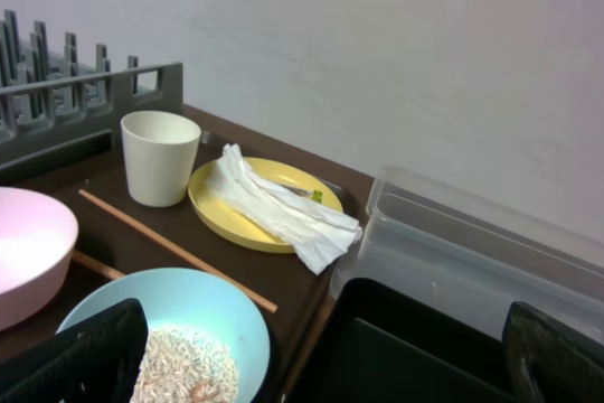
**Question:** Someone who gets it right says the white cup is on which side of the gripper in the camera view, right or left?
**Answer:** left

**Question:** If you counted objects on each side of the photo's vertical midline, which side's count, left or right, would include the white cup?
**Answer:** left

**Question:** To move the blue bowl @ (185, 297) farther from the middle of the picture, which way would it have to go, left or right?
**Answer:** left

